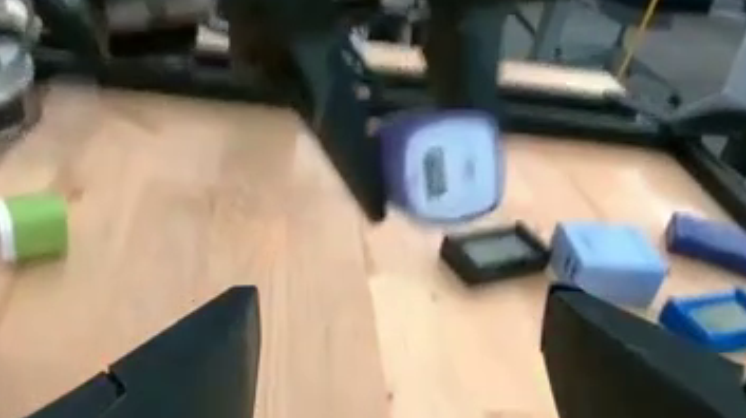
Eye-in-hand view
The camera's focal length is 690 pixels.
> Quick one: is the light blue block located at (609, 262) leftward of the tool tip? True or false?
False
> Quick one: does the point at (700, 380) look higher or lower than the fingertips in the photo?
Lower
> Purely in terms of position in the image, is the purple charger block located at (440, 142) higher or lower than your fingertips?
Higher
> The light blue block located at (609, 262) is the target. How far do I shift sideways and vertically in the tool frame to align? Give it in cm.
Right by 14.8 centimeters / down by 11.9 centimeters
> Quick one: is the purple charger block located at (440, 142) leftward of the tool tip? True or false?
False
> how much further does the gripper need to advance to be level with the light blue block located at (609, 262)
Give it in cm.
25.7 centimeters
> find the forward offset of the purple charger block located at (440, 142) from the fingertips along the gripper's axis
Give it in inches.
3.3 inches
